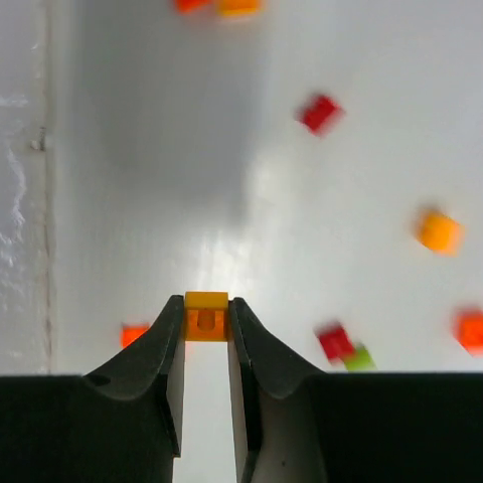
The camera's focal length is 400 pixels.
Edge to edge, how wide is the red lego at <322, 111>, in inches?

0.6 in

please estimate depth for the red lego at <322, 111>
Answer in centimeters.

17.7 cm

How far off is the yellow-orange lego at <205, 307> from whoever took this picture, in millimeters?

134 mm

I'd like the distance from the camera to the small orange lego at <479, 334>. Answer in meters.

0.220 m

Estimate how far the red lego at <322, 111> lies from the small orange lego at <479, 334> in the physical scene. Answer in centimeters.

15.5 cm

